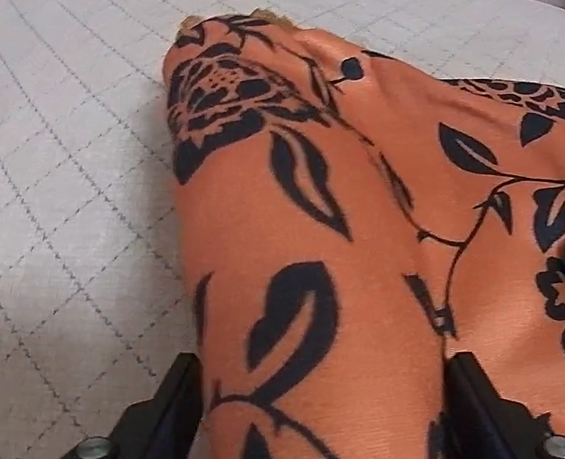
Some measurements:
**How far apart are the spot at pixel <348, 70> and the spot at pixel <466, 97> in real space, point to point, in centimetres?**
5.3 centimetres.

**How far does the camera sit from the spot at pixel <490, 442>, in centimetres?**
7.3 centimetres.

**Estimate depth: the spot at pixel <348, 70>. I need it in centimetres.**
17.6 centimetres.

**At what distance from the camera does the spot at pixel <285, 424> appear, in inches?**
3.0 inches.

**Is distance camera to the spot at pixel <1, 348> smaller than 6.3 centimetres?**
No.

